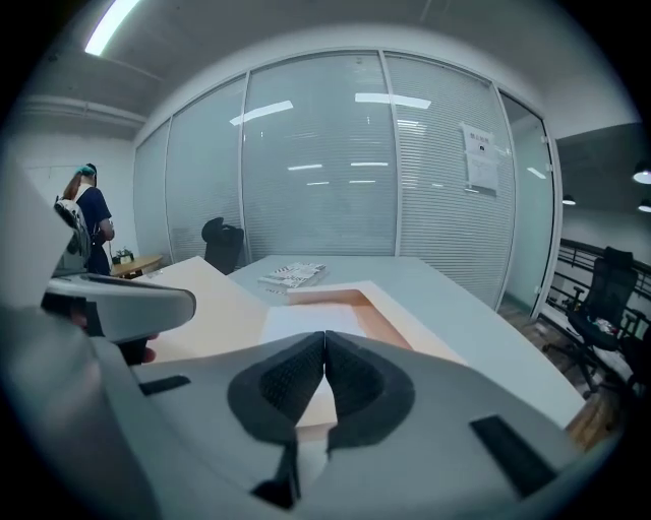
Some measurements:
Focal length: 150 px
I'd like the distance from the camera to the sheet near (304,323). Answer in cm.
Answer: 34.2cm
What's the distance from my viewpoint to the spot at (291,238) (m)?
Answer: 1.036m
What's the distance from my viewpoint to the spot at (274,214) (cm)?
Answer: 101.5cm
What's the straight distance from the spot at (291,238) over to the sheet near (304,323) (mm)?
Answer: 775mm
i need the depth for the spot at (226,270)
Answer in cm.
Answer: 89.1cm
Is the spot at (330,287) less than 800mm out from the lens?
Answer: Yes
